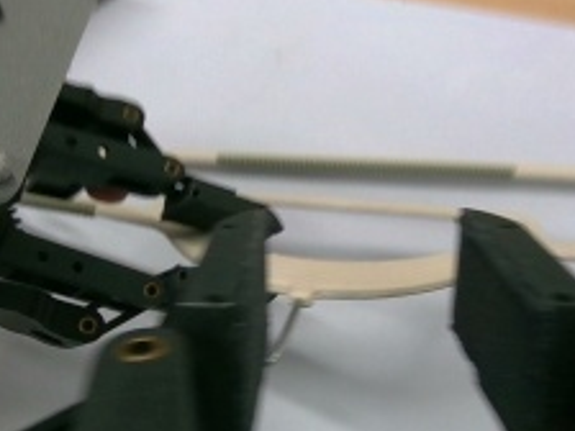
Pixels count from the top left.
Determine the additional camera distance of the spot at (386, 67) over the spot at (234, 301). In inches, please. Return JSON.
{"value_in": 10.5}
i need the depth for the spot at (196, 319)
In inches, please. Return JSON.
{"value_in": 2.9}
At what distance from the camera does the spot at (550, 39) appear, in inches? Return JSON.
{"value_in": 13.3}
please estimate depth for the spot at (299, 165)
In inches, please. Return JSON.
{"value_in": 11.6}
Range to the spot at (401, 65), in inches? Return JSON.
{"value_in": 13.5}
